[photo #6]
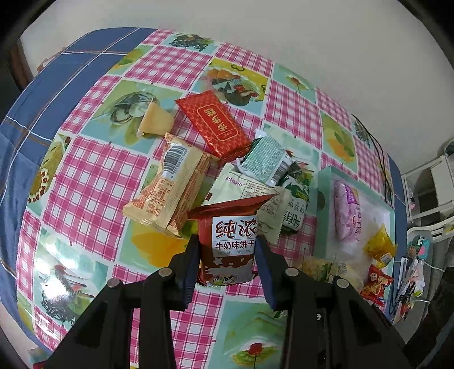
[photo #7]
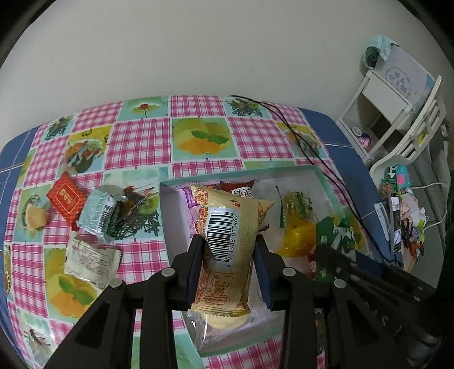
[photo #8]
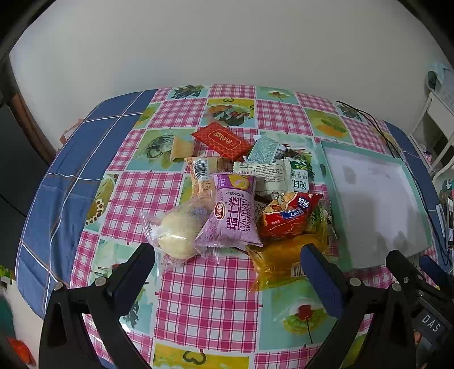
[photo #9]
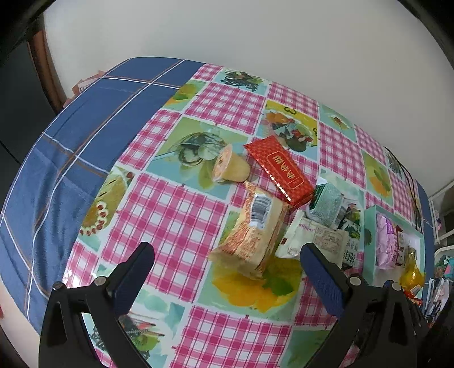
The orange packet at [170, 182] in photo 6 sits 15.3 centimetres from the camera.
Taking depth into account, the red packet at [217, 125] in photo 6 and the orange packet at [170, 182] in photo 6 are 10.6 centimetres apart.
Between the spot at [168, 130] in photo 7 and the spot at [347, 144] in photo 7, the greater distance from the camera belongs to the spot at [347, 144] in photo 7.
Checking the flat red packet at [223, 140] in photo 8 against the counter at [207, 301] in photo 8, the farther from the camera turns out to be the flat red packet.
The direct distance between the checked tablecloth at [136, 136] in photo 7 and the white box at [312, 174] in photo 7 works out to 35.4 centimetres.
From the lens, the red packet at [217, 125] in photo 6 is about 21.3 centimetres away.
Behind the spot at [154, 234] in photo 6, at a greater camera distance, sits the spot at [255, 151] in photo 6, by 3.2 centimetres.
